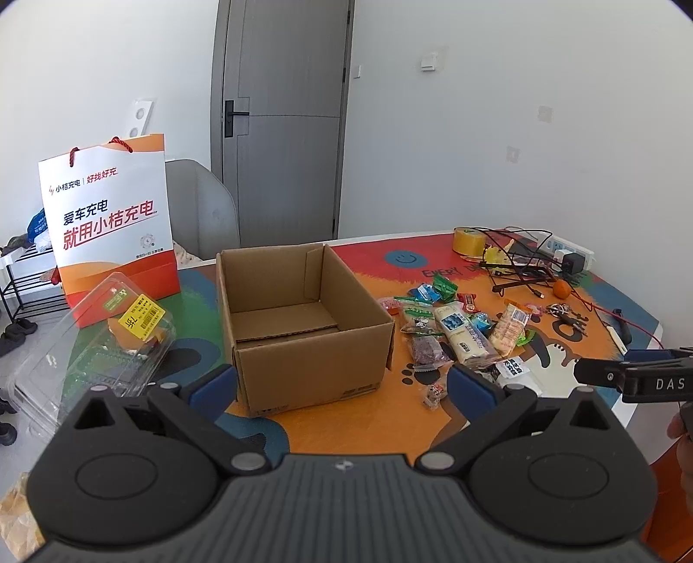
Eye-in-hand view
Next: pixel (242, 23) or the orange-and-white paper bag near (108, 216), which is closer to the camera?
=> orange-and-white paper bag near (108, 216)
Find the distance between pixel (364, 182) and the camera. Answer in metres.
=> 1.88
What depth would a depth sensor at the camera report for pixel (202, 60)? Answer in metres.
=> 1.36
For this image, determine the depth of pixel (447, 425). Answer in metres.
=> 0.31
